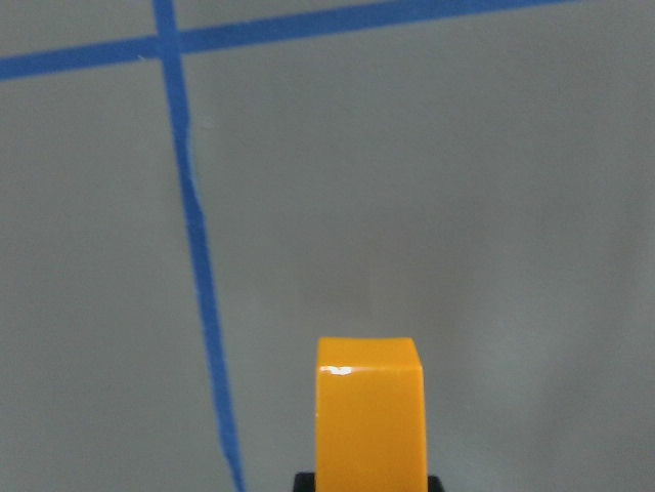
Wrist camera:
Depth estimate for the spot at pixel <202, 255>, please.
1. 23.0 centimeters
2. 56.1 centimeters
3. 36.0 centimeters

1

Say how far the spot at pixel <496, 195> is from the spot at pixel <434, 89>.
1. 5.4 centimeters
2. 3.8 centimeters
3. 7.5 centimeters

1

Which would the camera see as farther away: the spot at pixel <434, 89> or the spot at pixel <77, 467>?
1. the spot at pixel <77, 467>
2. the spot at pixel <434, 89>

1

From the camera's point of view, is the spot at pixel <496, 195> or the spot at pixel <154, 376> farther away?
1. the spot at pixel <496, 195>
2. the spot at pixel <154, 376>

2

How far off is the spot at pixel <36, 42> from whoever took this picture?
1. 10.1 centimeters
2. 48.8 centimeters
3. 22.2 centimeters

3

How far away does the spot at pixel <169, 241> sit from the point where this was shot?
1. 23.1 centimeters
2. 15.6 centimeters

1

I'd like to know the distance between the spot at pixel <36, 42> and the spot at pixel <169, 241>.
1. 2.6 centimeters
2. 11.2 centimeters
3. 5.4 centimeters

2

